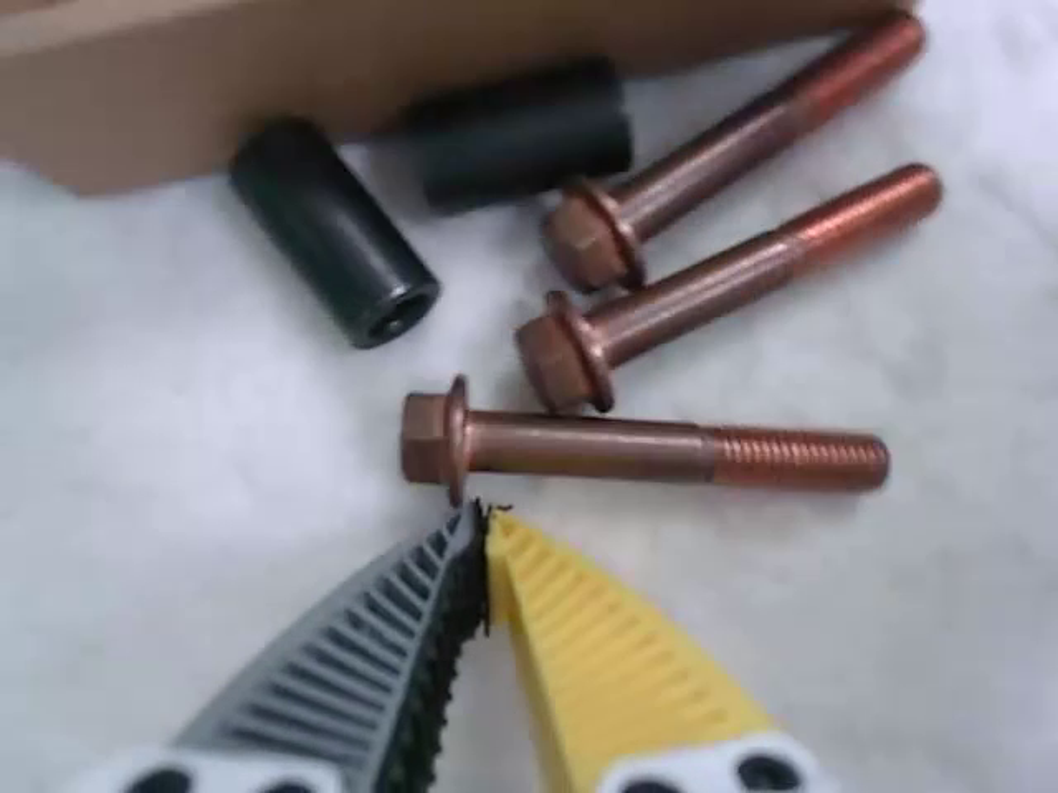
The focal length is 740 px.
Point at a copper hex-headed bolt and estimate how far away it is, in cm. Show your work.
Pixel: (450, 438)
Endpoints: (401, 441), (791, 430)
Span in pixels = √((791 - 401)² + (441 - 430)²) = 390 px
Actual span ≈ 7.9 cm
Depth = focal length × actual span / span in pixels = 740 × 7.9 / 390 = 15.0 cm
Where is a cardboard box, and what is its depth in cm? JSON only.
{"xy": [123, 91], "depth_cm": 12.7}
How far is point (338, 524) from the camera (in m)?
0.159
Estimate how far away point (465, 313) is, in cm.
16.6
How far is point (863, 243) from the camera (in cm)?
16.0
